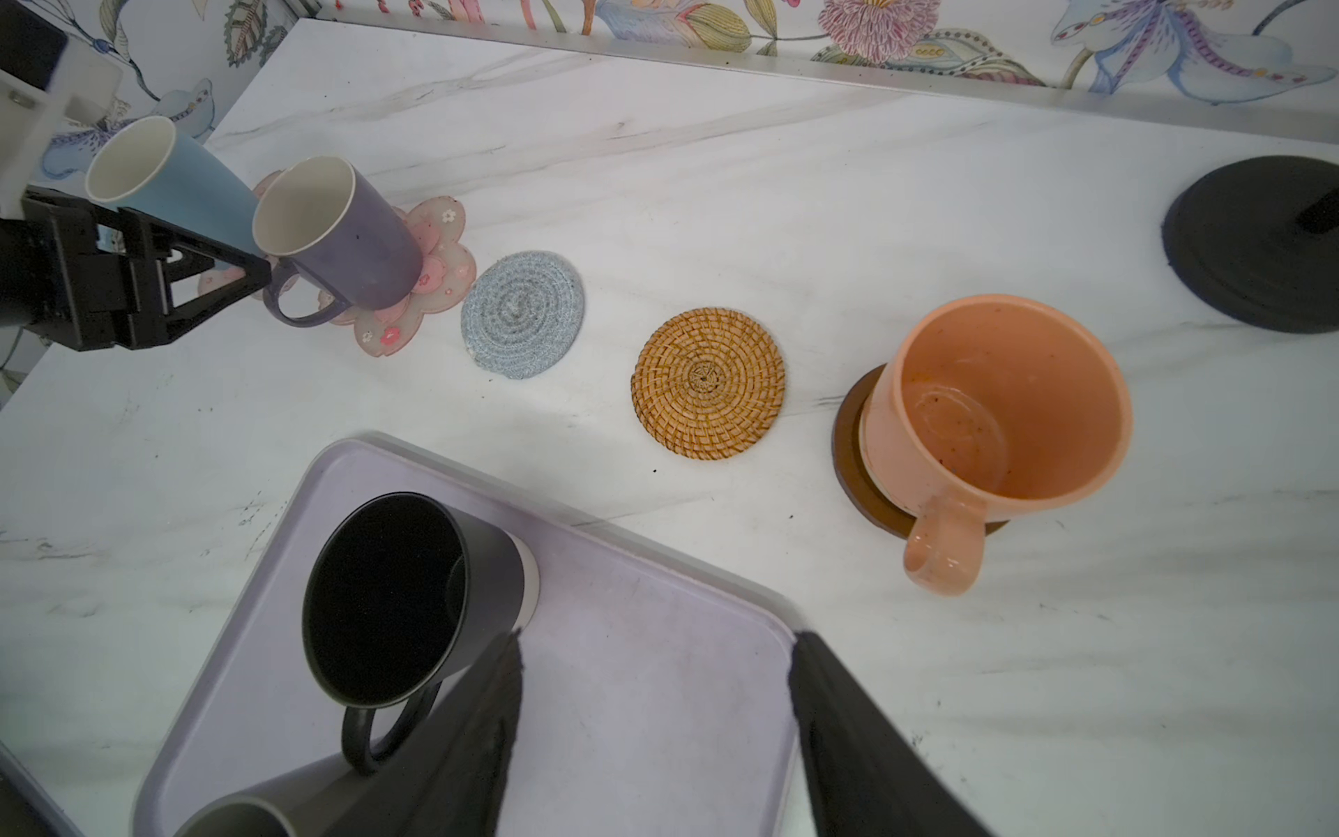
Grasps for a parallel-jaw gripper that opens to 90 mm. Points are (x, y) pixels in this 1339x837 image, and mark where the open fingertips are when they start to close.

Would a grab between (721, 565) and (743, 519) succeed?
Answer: No

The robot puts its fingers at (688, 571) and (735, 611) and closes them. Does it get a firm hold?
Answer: No

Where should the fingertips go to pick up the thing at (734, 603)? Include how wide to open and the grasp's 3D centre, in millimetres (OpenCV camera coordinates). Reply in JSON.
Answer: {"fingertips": [[711, 621], [732, 571]], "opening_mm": 30, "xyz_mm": [42, 111, 287]}

